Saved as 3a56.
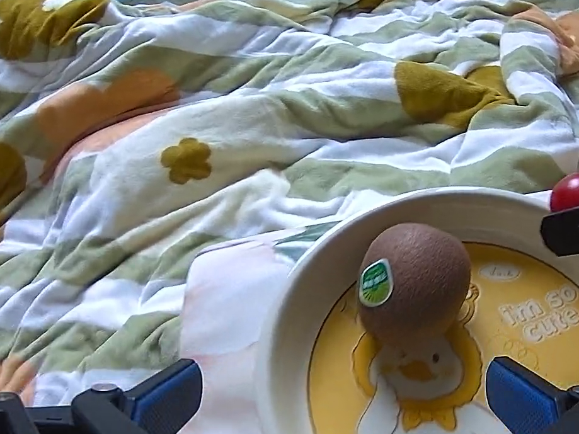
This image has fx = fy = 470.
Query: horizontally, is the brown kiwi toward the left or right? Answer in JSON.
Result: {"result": "right"}
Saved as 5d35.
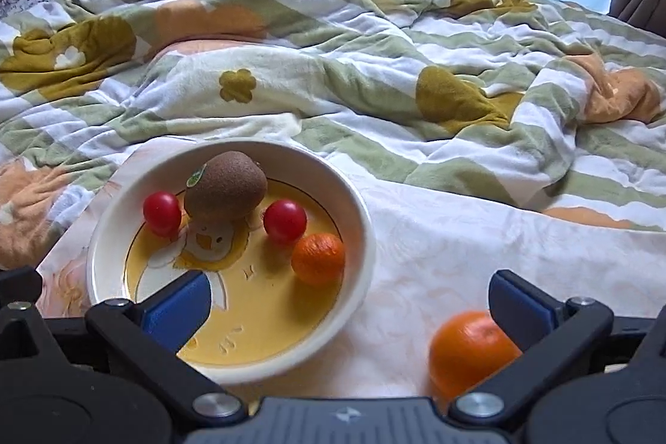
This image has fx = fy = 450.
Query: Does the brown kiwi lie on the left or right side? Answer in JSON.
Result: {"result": "left"}
